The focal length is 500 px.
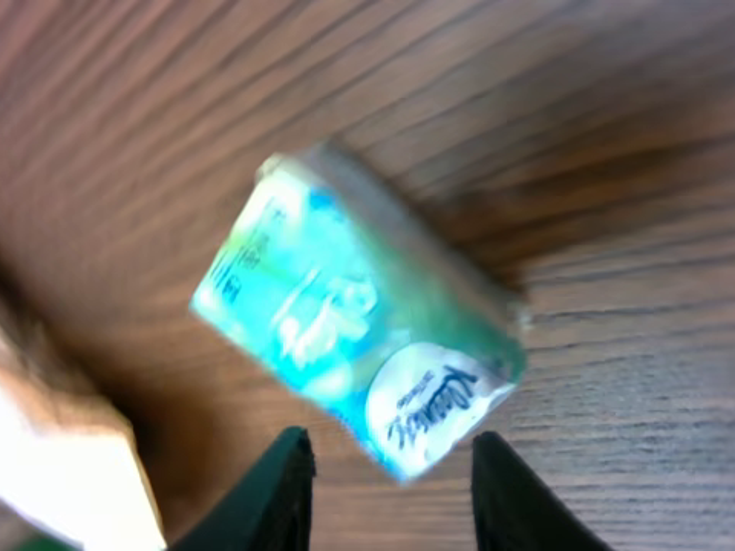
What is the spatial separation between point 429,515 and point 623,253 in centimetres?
10.6

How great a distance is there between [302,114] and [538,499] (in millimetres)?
106

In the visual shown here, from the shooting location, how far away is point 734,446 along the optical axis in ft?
0.38

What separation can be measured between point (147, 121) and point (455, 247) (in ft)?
0.32

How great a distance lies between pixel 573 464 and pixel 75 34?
0.19 metres

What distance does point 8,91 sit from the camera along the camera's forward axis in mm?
169

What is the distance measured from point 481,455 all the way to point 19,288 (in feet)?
0.65

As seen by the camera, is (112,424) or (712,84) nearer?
(712,84)

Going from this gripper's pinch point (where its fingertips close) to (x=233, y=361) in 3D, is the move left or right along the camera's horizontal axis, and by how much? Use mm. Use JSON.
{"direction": "left", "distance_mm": 52}

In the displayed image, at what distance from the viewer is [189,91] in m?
0.14

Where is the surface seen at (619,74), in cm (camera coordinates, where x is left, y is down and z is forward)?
(-5.3, -4.2, 10.0)

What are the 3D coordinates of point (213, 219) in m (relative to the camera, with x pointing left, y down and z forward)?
(0.046, -0.017, 0.154)

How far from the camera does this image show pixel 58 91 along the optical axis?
0.16 meters

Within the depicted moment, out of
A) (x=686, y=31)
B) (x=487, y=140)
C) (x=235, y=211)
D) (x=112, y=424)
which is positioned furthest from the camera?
(x=112, y=424)

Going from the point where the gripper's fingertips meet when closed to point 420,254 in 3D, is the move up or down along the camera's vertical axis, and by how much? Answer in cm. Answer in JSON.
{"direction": "up", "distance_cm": 3.9}

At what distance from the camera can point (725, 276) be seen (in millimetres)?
104

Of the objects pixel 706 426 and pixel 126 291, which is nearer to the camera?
pixel 706 426

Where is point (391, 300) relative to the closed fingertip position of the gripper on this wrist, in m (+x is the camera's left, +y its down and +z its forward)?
(0.002, -0.029, 0.005)

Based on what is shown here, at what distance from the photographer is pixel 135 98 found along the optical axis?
0.15 metres

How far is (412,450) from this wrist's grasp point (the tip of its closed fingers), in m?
0.01

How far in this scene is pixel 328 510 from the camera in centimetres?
18.0

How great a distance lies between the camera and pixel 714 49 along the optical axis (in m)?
0.09

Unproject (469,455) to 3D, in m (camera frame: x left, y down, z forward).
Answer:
(-0.031, 0.054, 0.148)

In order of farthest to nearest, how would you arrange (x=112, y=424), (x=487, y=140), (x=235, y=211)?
(x=112, y=424) > (x=235, y=211) > (x=487, y=140)

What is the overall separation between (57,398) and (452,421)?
14.8 cm

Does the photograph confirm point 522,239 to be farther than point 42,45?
No

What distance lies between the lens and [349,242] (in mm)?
101
